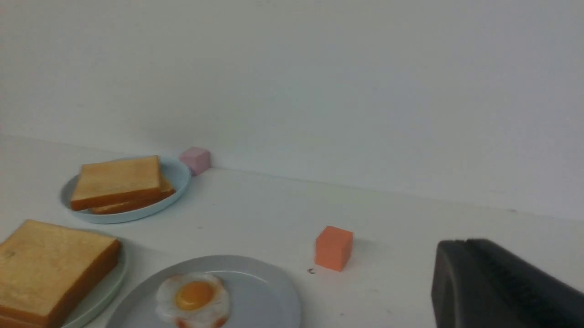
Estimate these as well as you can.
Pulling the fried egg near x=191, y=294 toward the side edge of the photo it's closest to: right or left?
left
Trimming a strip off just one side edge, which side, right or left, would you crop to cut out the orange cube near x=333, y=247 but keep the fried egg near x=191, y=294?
right
